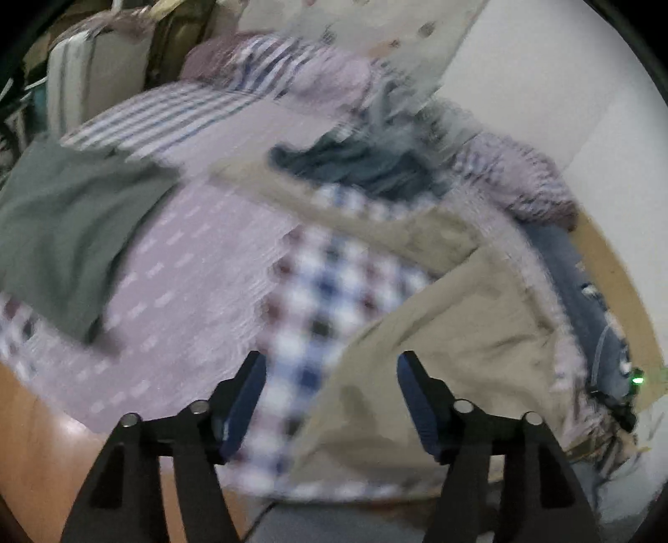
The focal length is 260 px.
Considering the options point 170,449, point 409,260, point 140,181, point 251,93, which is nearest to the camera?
point 170,449

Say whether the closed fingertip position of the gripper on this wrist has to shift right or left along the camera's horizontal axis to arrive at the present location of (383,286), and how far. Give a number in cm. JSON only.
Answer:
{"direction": "right", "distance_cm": 6.8}

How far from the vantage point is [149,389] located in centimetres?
17.0

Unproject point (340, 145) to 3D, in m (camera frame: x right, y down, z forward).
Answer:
(0.022, -0.277, 0.440)

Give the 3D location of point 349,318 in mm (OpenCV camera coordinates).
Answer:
(22, 30, 271)

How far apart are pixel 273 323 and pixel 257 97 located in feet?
2.46

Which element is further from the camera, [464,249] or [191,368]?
[464,249]

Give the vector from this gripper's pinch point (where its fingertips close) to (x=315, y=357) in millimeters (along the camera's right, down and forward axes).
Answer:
(-13, 29, 106)

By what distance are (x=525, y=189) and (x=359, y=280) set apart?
3.566ft

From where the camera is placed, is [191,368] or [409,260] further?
[409,260]

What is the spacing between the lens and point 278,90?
0.65 m

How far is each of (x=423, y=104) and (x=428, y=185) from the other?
0.29m

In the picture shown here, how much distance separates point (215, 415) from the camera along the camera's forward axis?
0.07m

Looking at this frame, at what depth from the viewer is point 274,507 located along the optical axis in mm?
151

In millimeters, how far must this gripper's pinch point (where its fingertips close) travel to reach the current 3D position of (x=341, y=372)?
114

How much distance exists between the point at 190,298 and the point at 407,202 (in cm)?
47.2

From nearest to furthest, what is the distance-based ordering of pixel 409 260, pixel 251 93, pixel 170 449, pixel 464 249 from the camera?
pixel 170 449 → pixel 409 260 → pixel 464 249 → pixel 251 93

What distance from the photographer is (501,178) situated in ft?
2.71

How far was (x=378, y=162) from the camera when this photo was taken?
1.545 feet

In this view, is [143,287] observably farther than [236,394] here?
Yes

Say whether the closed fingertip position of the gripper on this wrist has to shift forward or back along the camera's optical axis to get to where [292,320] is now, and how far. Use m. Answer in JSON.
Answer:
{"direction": "forward", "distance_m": 0.112}

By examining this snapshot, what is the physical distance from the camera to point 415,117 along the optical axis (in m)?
0.60

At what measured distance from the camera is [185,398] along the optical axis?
180 millimetres

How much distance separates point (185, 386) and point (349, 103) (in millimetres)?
872

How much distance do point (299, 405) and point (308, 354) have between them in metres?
0.05

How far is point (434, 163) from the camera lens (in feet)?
2.45

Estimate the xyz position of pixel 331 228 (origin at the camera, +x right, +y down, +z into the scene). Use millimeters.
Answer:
(3, -80, 333)
